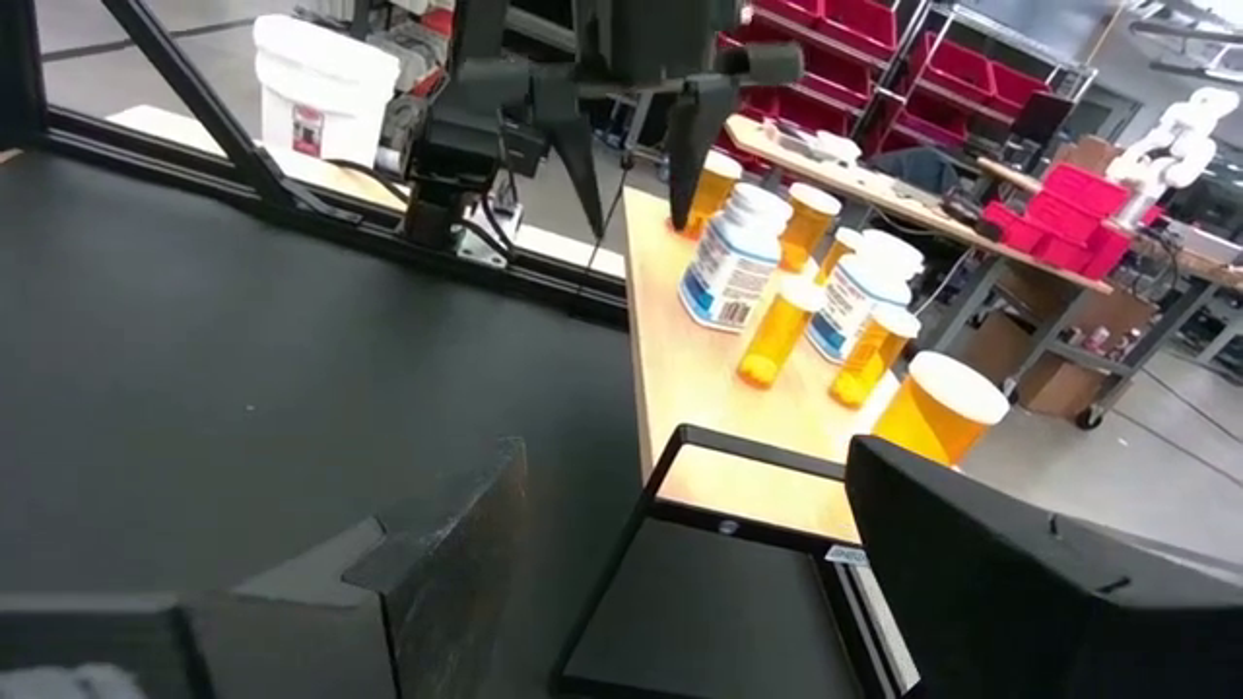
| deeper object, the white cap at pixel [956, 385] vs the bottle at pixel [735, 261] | bottle |
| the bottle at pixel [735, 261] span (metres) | 0.089 |
